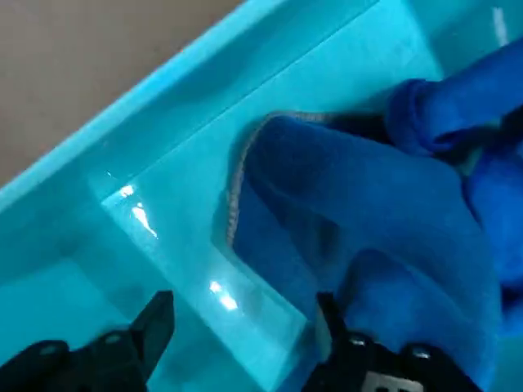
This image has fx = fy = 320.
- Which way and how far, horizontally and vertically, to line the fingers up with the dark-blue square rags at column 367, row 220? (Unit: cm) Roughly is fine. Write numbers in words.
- five centimetres right, four centimetres up
